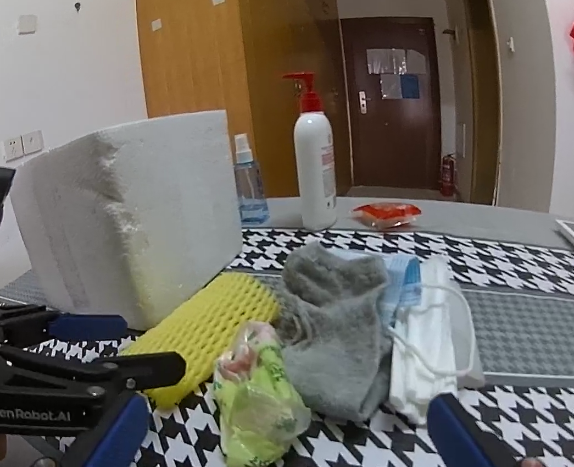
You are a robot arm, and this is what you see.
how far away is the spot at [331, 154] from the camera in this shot 16.1 in
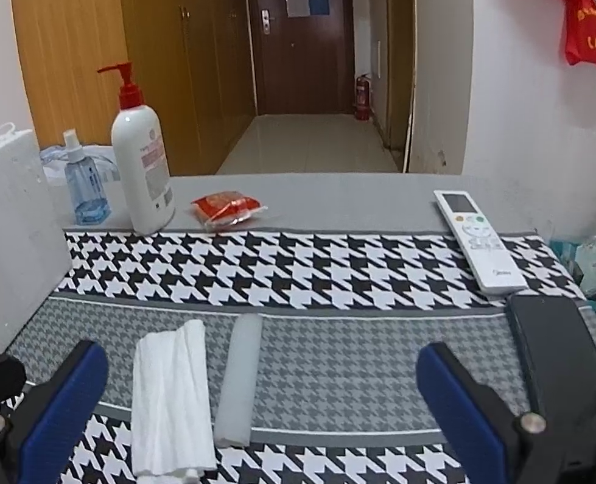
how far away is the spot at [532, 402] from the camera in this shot 8.1 in
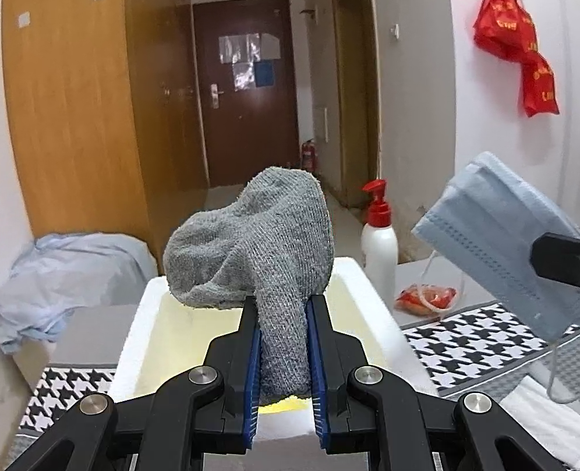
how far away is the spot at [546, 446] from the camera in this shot 9.2 in
